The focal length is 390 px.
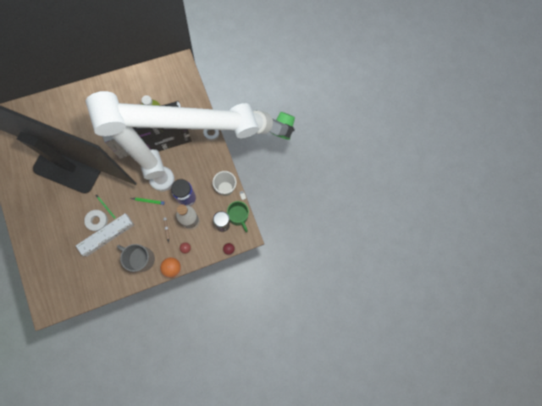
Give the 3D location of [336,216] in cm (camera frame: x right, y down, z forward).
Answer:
(35.5, 7.6, 209.7)

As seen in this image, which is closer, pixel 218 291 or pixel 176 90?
pixel 176 90

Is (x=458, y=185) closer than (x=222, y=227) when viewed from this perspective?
No

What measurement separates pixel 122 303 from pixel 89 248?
725mm

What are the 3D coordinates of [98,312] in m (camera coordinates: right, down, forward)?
(-0.844, 0.537, 1.898)

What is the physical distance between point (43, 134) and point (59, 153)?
0.804 feet

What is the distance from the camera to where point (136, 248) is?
1.326m

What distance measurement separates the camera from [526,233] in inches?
85.43

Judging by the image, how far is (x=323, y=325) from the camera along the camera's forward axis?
1976mm

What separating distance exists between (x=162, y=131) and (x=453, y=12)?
2127mm

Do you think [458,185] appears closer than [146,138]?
No

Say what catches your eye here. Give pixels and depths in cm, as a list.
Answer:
- box [105,235]: 130.5 cm
- can [221,221]: 125.1 cm
- cup [224,183]: 141.0 cm
- bottle [187,216]: 120.2 cm

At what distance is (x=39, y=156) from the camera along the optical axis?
1.366 m

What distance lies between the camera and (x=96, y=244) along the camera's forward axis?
129.7 cm

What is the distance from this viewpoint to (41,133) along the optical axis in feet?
3.313

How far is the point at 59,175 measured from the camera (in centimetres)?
135.9

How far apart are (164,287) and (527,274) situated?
1946 millimetres

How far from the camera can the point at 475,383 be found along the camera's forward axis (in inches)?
78.02
